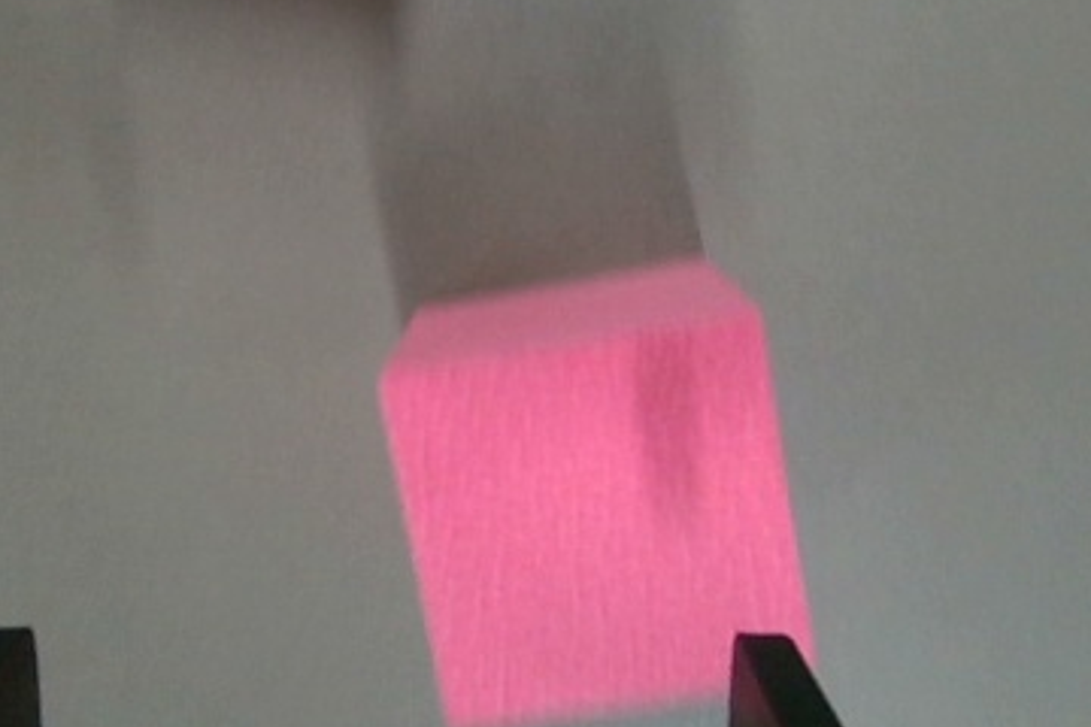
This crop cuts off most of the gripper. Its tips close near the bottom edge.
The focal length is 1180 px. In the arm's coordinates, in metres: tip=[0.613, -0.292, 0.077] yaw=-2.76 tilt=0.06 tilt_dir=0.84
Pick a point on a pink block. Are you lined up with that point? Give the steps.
Pink block: pixel (580, 425)
Going straight down, the gripper lands at: (403, 622)
Error right in the picture: about 0.028 m
Error up in the picture: about 0.033 m
Picture right, in the arm's axes = (cos(yaw), sin(yaw)) = (cos(-2.76), sin(-2.76)) = (-0.928, -0.372)
Picture up, in the arm's axes = (-sin(yaw), cos(yaw)) = (0.372, -0.928)
Move = error right * picture right + error up * picture up = 0.028 * (-0.928, -0.372) + 0.033 * (0.372, -0.928) = (-0.014, -0.041) m
Target = tip + move = (0.613, -0.292) + (-0.014, -0.041) = (0.599, -0.333) m
Length of the move = sqrt((-0.014)^2 + (-0.041)^2) = 0.043 m
Lined up (within 0.02 m)? 0.043 >= 0.02, so no
